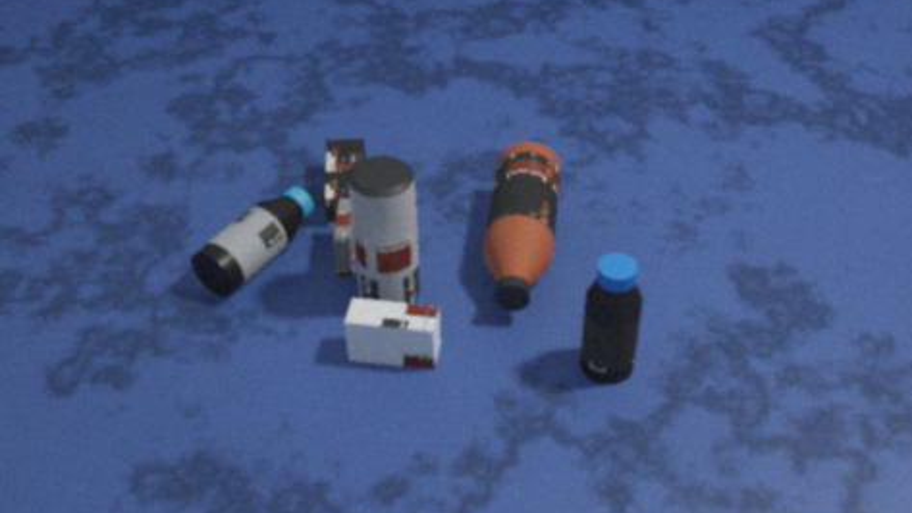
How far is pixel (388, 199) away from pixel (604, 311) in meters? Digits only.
0.191

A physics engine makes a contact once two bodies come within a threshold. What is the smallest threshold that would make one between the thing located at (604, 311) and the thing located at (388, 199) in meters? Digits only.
0.154

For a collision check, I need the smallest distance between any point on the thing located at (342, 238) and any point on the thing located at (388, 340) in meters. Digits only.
0.074

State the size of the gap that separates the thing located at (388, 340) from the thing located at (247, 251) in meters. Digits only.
0.112

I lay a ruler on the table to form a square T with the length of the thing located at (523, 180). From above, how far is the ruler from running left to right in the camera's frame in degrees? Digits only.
8

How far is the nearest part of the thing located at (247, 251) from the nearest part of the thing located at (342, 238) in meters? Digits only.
0.029

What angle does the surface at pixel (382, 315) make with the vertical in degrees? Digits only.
89

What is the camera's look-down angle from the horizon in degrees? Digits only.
42

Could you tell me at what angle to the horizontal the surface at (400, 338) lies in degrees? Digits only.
89

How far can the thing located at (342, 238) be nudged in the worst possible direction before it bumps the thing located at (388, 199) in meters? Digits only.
0.013

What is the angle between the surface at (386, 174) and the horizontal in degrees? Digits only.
0

